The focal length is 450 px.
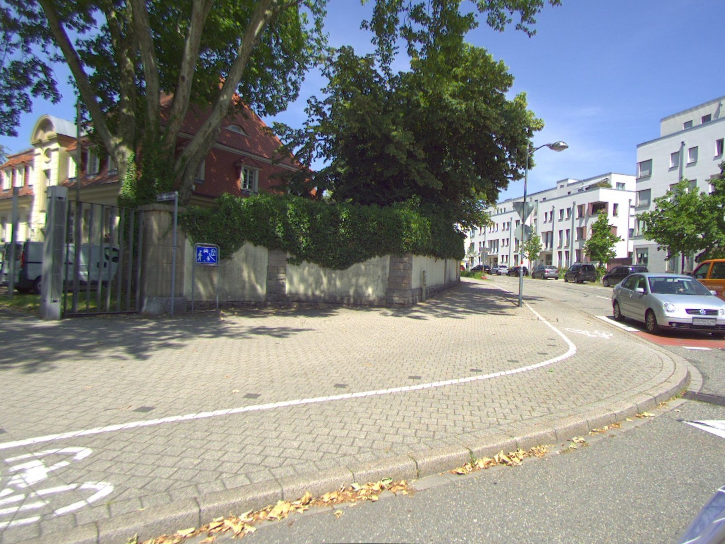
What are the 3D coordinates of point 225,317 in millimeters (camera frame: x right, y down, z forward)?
(-3468, 1109, 11493)

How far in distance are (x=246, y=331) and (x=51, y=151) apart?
25026 millimetres

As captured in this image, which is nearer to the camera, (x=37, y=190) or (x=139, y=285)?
(x=139, y=285)

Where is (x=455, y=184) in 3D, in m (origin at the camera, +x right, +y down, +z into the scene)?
(4.24, -3.84, 20.34)

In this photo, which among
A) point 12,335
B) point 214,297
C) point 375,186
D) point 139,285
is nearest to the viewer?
point 12,335

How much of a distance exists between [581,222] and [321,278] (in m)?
53.7

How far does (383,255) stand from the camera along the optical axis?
14.5 meters

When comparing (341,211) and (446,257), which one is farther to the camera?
(446,257)

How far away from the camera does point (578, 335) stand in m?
9.79

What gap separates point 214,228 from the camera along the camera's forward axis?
13.3m

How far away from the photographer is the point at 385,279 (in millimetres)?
14539

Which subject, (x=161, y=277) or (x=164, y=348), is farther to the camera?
(x=161, y=277)

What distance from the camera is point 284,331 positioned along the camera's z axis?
939 centimetres

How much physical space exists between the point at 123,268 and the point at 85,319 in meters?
3.95

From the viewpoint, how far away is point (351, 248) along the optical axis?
1447 cm

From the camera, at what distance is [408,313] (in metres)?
12.7

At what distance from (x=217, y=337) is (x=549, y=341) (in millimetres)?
6406

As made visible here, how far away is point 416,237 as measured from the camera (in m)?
14.3

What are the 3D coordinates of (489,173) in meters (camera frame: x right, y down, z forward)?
(5.60, -4.17, 19.66)

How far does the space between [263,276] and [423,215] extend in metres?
6.18

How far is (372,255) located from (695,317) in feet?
28.5

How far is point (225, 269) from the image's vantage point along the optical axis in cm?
1364

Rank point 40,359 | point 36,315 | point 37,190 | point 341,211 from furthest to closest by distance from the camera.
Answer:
point 37,190 > point 341,211 > point 36,315 > point 40,359
